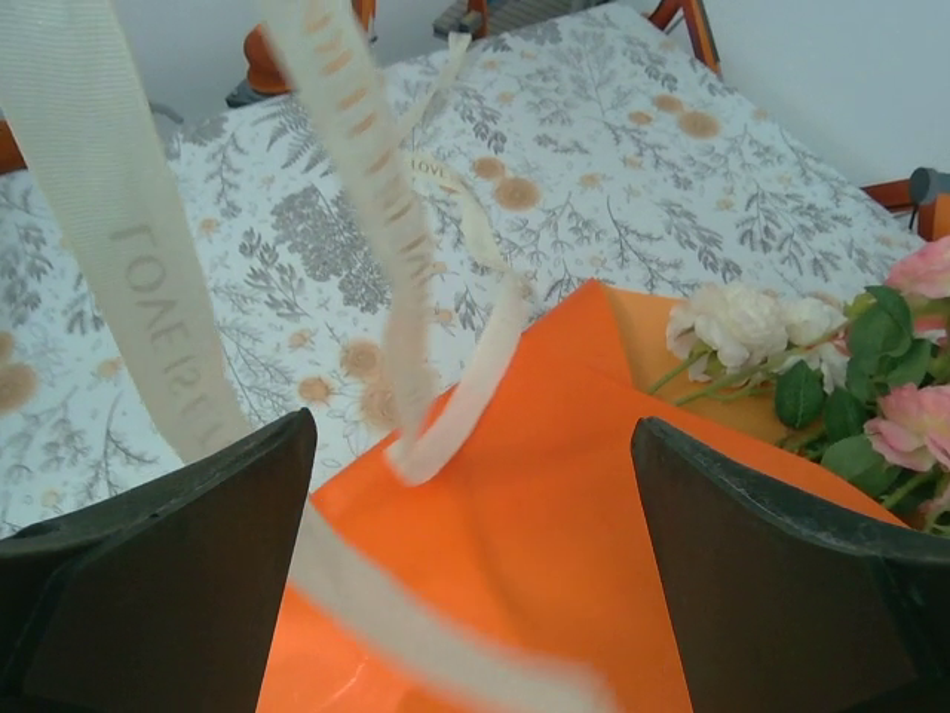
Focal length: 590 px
Q1. If the camera's axes are x right, y up, z backward, what are the coordinates of the green leaf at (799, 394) relative to the camera, in meters?
A1. (0.199, -0.025, -0.359)

